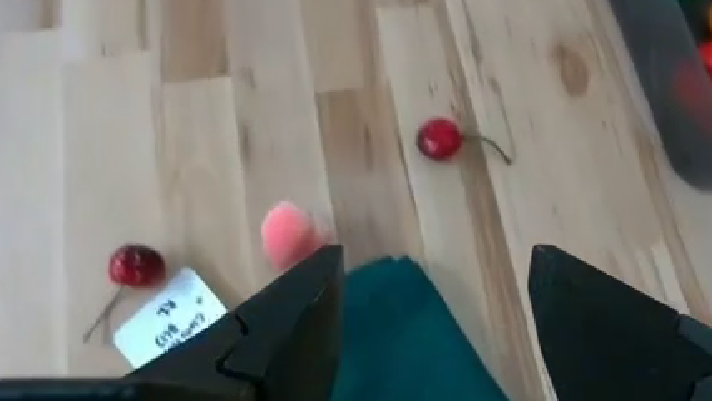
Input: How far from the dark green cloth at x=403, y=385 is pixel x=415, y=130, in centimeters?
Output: Around 13.4cm.
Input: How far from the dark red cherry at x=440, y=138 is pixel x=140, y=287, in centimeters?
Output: Around 16.5cm.
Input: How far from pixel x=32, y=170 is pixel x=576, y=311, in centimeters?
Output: Around 29.4cm.
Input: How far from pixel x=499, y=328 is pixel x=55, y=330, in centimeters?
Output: Around 21.7cm.
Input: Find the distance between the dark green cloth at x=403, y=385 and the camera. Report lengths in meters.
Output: About 0.256m.
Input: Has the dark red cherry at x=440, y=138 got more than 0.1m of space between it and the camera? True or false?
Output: True
